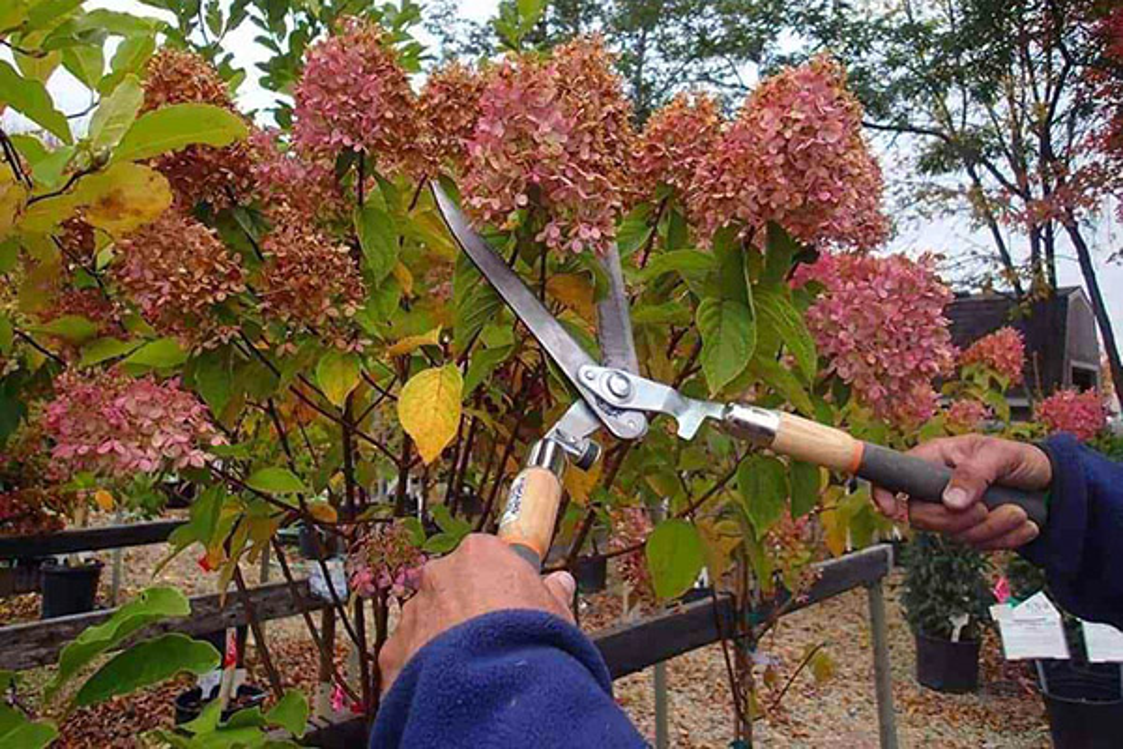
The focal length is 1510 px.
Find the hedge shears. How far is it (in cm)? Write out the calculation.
Location: (646, 396)
Opposite edges: (455, 238), (1039, 525)
Span in the image = sqrt((1039 - 455)^2 + (525 - 238)^2) = 651 px
Physical span: about 50.3 cm
Depth = focal length * physical span / span in the image = 1510 * 50.3 / 651 = 116.7 cm
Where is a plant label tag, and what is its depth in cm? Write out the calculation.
Location: (1030, 631)
Opposite edges: (991, 615), (1067, 645)
Span in the image = sqrt((1067 - 991)^2 + (645 - 615)^2) = 82 px
Physical span: about 16.8 cm
Depth = focal length * physical span / span in the image = 1510 * 16.8 / 82 = 309.4 cm
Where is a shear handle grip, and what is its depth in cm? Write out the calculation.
Location: (888, 465)
Opposite edges: (777, 433), (1047, 514)
Span in the image = sqrt((1047 - 777)^2 + (514 - 433)^2) = 282 px
Physical span: about 22.1 cm
Depth = focal length * physical span / span in the image = 1510 * 22.1 / 282 = 118.3 cm
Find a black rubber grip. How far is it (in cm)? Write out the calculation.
Location: (936, 482)
Opposite edges: (861, 461), (1047, 510)
Span in the image = sqrt((1047 - 861)^2 + (510 - 461)^2) = 192 px
Physical span: about 15.4 cm
Depth = focal length * physical span / span in the image = 1510 * 15.4 / 192 = 121.1 cm
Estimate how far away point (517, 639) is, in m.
0.920
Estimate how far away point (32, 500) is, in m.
3.226
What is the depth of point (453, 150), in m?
1.233
